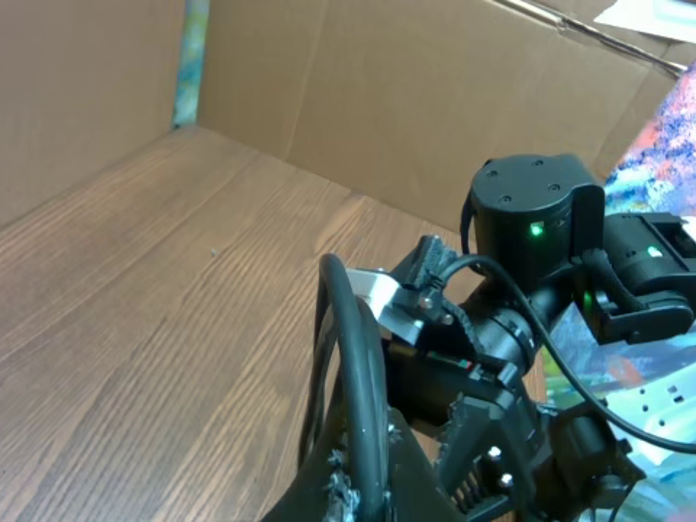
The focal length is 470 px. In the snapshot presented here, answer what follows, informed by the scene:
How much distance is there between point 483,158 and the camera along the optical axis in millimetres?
914

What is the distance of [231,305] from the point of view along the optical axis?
66.6 cm

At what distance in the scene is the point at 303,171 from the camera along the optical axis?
3.327 ft

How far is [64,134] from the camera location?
0.701 meters

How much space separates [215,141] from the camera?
0.999m

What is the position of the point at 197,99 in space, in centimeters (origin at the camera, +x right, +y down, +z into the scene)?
(-31.8, -34.4, 101.9)

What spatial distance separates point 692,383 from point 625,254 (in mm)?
227

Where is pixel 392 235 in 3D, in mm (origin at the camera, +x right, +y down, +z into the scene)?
(88, -50, 923)

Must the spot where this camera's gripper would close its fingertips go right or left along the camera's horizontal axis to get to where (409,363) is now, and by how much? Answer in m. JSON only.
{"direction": "right", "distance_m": 0.031}

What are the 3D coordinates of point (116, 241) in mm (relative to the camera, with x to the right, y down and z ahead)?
(-332, -28, 697)

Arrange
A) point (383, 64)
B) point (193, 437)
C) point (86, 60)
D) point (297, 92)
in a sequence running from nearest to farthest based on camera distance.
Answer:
point (193, 437) → point (86, 60) → point (383, 64) → point (297, 92)

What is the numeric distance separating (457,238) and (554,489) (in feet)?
1.937

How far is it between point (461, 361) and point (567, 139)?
746 mm

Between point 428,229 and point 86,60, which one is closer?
point 86,60

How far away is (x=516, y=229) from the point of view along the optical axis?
0.256 metres

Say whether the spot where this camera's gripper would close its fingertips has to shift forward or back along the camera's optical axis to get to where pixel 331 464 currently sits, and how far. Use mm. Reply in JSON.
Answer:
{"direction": "back", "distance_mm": 27}

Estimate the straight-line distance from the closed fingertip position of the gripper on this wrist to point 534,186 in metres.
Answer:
0.209

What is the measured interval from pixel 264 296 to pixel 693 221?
53.2 cm

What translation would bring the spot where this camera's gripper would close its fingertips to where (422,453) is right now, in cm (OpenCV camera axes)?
(0.7, -0.5, -2.4)

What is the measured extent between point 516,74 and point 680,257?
25.07 inches

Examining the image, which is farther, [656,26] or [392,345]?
[656,26]

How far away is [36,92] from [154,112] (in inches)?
11.15

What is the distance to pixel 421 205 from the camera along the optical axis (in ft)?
3.285

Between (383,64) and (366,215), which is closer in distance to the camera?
(383,64)

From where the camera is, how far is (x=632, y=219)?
0.314 metres

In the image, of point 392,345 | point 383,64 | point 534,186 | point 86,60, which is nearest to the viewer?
point 534,186

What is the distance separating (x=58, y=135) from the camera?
2.265 ft
